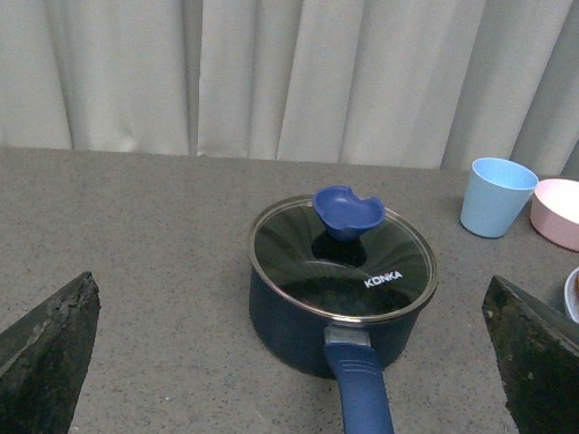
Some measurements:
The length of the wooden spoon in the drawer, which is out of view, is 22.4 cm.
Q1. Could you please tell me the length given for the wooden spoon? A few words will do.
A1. 22.4 cm

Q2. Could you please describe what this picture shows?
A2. A dark pot with a glossy lid, a blue knob and a blue handle sits on a grey-brown surface, with a light blue cup and a pink cup to its right, a pale panelled backdrop behind, and dark gripper fingers at both sides.

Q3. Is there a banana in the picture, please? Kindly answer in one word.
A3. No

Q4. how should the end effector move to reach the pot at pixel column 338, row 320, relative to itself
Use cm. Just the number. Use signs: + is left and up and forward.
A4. -6.1, -18.4, 18.1

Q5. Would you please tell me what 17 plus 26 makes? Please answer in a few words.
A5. It makes 43

